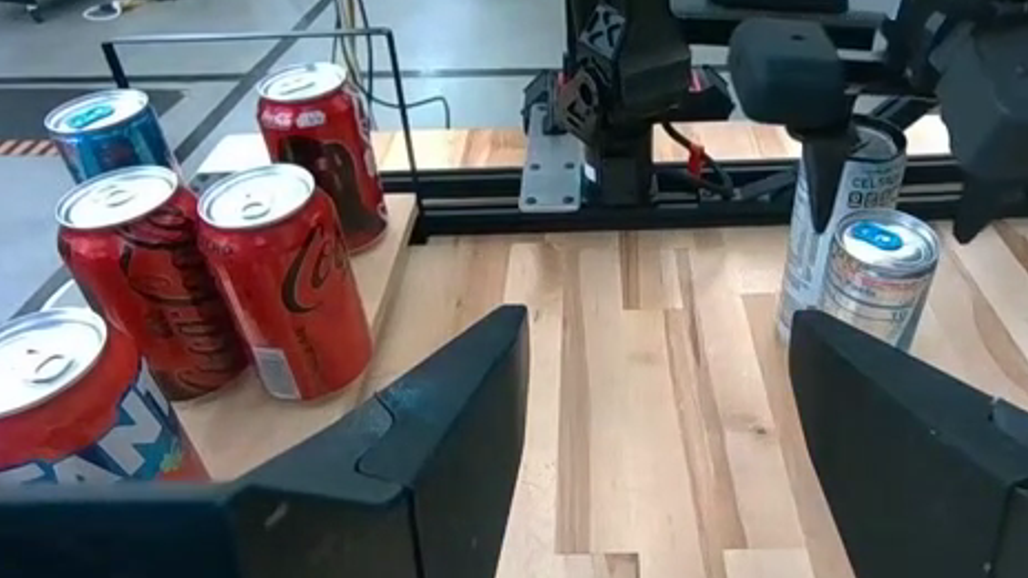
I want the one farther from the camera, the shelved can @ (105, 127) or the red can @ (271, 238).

the shelved can

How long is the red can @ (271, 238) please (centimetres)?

12.6 cm

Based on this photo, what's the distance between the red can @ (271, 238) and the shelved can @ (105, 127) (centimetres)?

14.4 cm

